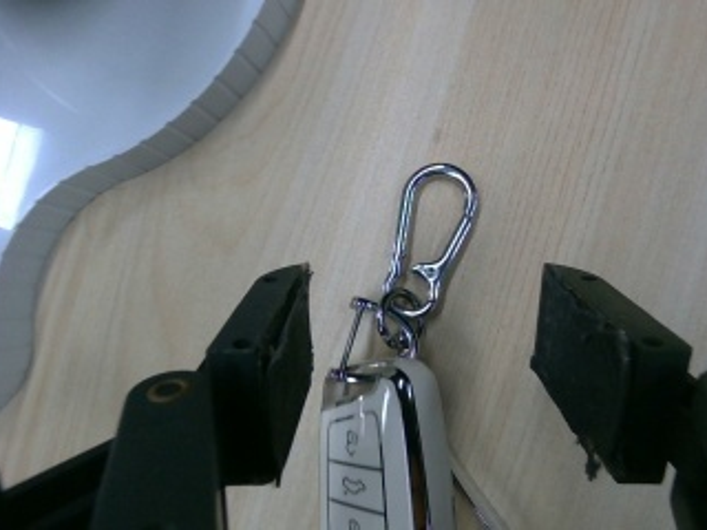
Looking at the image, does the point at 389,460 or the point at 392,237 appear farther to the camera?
the point at 392,237

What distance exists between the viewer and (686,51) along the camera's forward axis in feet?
0.414

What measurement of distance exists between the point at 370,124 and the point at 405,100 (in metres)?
0.013

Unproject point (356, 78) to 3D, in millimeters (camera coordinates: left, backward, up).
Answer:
(-1, -150, 58)

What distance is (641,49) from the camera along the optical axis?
0.129m

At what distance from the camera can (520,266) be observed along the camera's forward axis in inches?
5.28

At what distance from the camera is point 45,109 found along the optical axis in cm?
16.4

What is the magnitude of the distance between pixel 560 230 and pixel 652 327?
66 mm

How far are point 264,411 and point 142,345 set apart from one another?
4.22 inches

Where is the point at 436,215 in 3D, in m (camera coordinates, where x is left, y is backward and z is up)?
(-0.025, -0.141, 0.015)

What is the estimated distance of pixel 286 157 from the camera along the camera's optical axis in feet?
0.506

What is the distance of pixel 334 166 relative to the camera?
0.492 ft

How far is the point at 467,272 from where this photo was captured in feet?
0.452

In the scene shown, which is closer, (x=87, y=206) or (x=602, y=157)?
(x=602, y=157)

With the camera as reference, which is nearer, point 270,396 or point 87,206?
point 270,396

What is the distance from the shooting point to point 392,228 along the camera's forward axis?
0.144 metres

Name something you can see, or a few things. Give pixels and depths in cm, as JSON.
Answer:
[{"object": "silver carabiner", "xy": [438, 226], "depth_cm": 14.1}, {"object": "white car key fob", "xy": [387, 453], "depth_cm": 11.3}]

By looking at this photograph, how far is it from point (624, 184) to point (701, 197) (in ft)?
0.066
